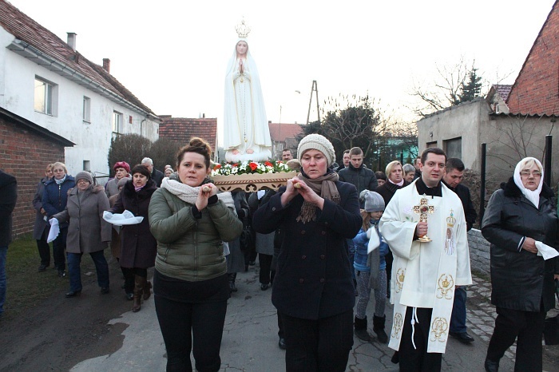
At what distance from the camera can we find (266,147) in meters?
5.85

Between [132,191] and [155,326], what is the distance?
1.85m

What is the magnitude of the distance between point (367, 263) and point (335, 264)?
2.03m

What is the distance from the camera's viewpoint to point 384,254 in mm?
4609

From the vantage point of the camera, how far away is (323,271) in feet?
8.69

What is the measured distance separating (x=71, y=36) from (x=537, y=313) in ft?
80.6

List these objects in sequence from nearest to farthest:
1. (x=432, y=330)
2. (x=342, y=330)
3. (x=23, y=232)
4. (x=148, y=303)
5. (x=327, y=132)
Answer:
1. (x=342, y=330)
2. (x=432, y=330)
3. (x=148, y=303)
4. (x=23, y=232)
5. (x=327, y=132)

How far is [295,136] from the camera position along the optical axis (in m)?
28.4

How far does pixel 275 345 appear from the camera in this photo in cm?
435

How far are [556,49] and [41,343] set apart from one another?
1605 centimetres

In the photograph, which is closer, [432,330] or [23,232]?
[432,330]

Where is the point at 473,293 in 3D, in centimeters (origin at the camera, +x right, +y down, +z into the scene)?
(307, 169, 629)

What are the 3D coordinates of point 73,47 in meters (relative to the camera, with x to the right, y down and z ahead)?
(-11.29, -7.60, 21.89)

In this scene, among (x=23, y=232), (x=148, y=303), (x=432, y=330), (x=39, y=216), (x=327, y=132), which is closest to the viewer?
(x=432, y=330)

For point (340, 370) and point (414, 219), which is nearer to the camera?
point (340, 370)

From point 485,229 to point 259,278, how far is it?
14.2 ft

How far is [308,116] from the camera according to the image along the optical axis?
27938 millimetres

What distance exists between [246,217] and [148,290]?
1863 mm

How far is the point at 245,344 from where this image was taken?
4379mm

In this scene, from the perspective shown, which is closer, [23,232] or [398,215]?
[398,215]

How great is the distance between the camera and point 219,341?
297 centimetres

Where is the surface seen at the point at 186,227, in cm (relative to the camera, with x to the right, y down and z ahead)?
(-66, 29, 285)

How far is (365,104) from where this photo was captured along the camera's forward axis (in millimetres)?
21750
